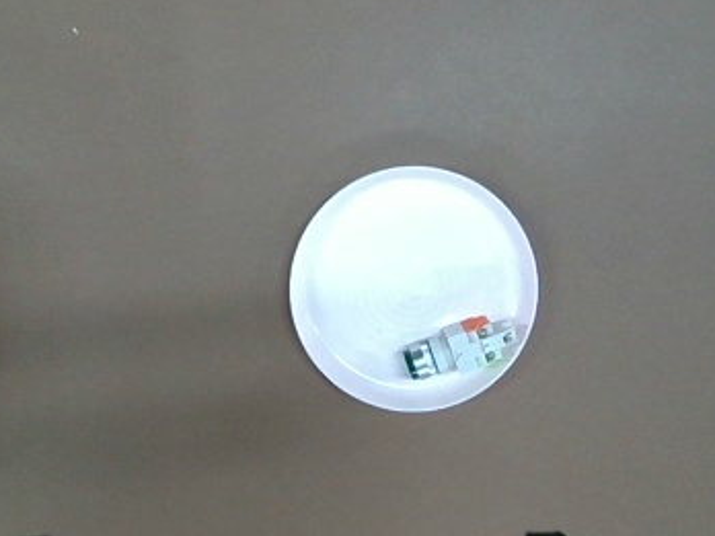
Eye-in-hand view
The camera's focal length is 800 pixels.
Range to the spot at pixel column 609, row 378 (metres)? Estimated at 0.616m.
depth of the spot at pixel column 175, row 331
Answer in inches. The spot at pixel column 175, row 331 sits about 24.2in away.
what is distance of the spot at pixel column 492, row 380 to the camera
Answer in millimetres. 597mm.
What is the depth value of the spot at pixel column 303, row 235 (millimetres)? That's 589mm.
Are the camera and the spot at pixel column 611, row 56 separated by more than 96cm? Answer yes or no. no
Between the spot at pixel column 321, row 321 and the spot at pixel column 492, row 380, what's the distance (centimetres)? Best guess: 13.5cm.
